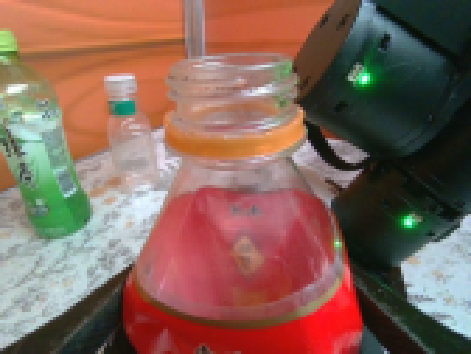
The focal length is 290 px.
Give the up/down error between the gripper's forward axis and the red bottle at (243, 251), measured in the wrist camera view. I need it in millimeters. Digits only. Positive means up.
+28
